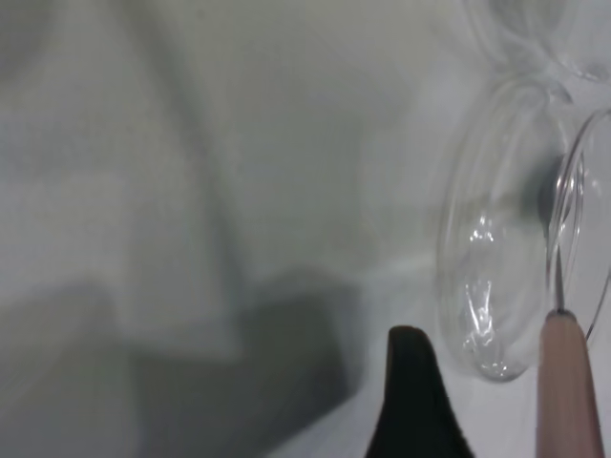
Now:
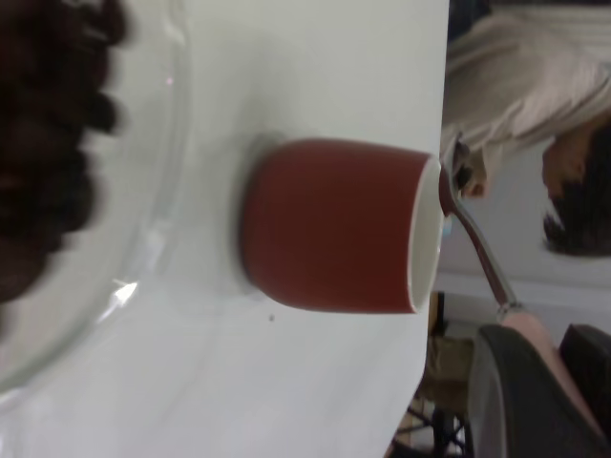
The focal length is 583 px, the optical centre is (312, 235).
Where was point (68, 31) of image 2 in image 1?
moved
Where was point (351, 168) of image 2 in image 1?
out of view
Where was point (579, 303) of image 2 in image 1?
out of view
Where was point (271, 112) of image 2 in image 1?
out of view
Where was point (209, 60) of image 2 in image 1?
out of view
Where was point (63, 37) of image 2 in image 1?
out of view
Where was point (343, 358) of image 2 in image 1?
out of view
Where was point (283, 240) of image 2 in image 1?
out of view
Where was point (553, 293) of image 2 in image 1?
out of view
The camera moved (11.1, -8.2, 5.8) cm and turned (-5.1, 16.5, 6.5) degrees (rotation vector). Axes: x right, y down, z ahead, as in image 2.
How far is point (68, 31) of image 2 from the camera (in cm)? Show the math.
Same point in image 1: it moved, so can't triangulate
Depth ≈ 9.8 cm
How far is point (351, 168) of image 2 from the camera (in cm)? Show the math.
Same point in image 1: out of view, so can't triangulate
Depth ≈ 27.8 cm
